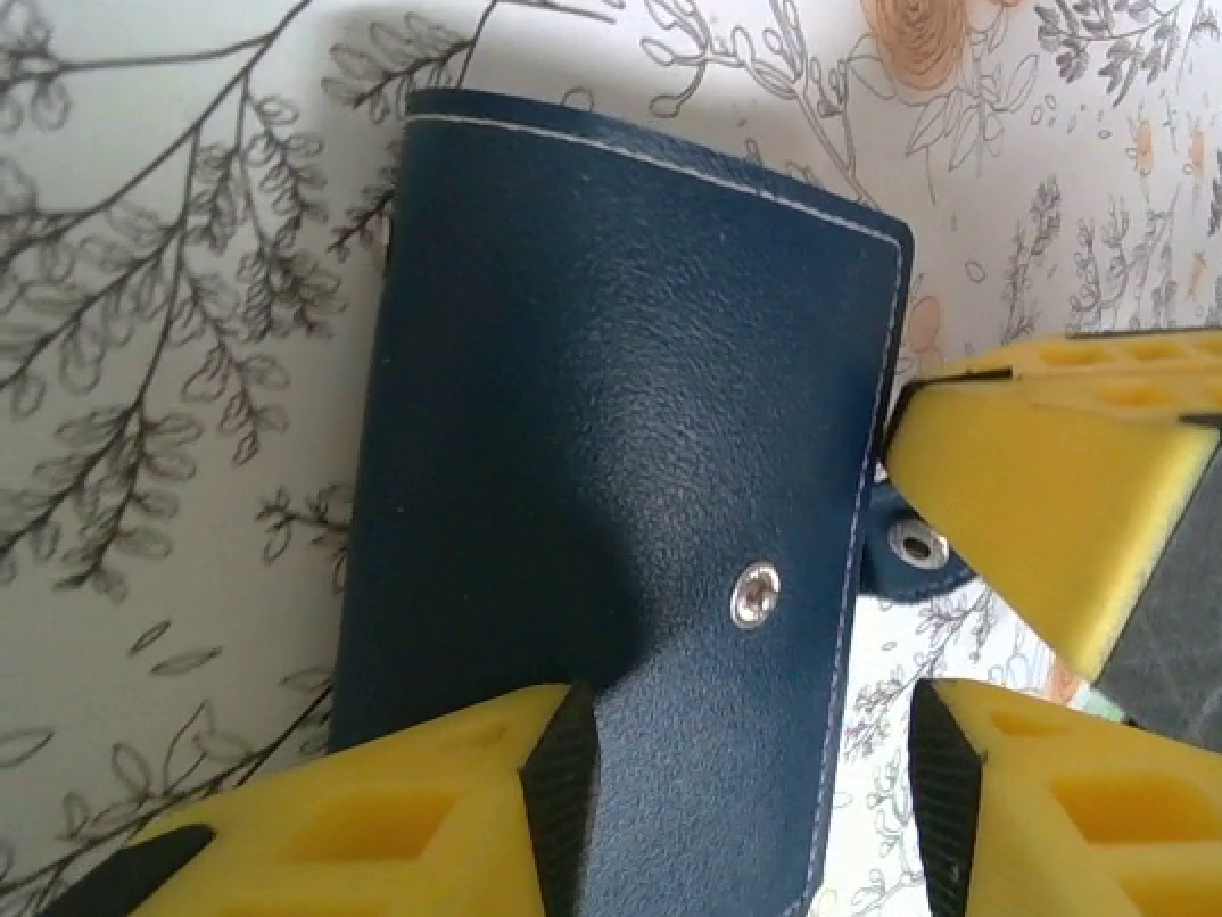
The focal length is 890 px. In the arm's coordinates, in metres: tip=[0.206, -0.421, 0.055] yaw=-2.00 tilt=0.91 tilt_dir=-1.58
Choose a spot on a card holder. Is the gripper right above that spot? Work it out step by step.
Card holder: at (615, 442)
Spot straight below the gripper: (648, 677)
Gap right in the picture ≈ -0.004 m
Gap up in the picture ≈ 0.029 m
Picture right, in the arm's axes = (cos(yaw), sin(yaw)) = (cos(-2.00), sin(-2.00)) = (-0.416, -0.909)
Picture up, in the arm's axes = (-sin(yaw), cos(yaw)) = (0.909, -0.416)
Move = gap right · picture right + gap up · picture up = -0.004 · (-0.416, -0.909) + 0.029 · (0.909, -0.416) = (0.028, -0.008) m
Target = tip + move = (0.206, -0.421) + (0.028, -0.008) = (0.234, -0.429) m
Length of the move = √(0.028² + (-0.008)²) = 0.029 m
Lined up (within 0.02 m)? 0.029 ≥ 0.02, so no
